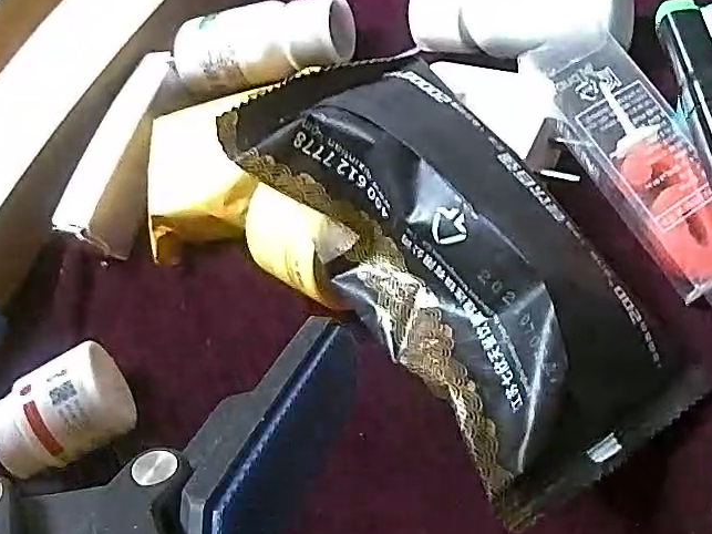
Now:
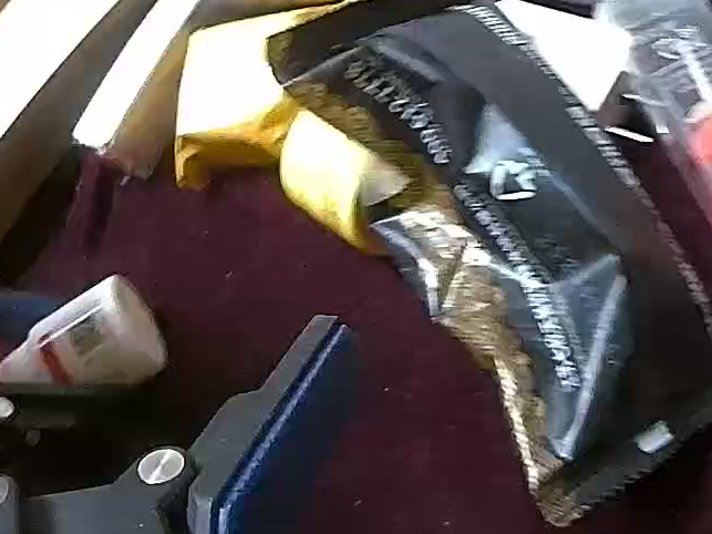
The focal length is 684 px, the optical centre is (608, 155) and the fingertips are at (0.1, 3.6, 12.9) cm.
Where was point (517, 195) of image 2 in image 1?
[454, 238]
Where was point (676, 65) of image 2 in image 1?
[596, 106]
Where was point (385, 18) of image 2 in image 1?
[325, 89]
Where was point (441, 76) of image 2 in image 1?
[376, 138]
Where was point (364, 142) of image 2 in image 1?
[314, 205]
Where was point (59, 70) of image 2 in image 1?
[32, 164]
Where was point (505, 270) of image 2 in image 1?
[453, 309]
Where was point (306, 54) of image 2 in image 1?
[255, 129]
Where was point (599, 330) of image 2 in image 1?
[538, 353]
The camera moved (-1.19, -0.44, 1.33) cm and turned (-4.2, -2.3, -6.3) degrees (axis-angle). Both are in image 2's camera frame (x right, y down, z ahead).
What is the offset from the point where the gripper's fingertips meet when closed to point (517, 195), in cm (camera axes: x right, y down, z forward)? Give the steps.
Match in image 1: (454, 238)
Lens distortion: too large to triangulate
Depth by eye ~ 14.6 cm
Right of the camera = (x - centre x) * depth / focal length = (517 - 608) * 14.6 / 684 = -1.9 cm
Down from the camera = (y - centre y) * depth / focal length = (195 - 155) * 14.6 / 684 = 0.9 cm
Offset = (right, down, depth) - fingertips = (-1.9, 0.9, 14.6) - (0.1, 3.6, 12.9) = (-2.0, -2.7, 1.7) cm
If I closed now, would that point be between the fingertips? no
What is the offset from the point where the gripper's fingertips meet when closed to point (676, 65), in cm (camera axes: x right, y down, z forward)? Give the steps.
Match in image 1: (596, 106)
Lens distortion: small
Without the rotation = (596, 106) rotated by (4.2, 2.3, 6.3) degrees = (632, 56)
Disparity in x = 632 - 676 = -44 px
Pixels from centre = 632 - 608 = 24 px
Depth = (focal length * move right - pixels from centre * move ahead) / disparity = (684 * (-1.19) - 24 * 1.33) / (-44) = (-813.96 - 31.92) / (-44) = -845.88 / (-44) = 19.2 cm
Right of the camera = (x - centre x) * depth / focal length = (676 - 608) * 19.2 / 684 = 1.9 cm
Down from the camera = (y - centre y) * depth / focal length = (65 - 155) * 19.2 / 684 = -2.5 cm
Offset = (right, down, depth) - fingertips = (1.9, -2.5, 19.2) - (0.1, 3.6, 12.9) = (1.8, -6.1, 6.3) cm
If I closed now, would that point be between the fingertips? no
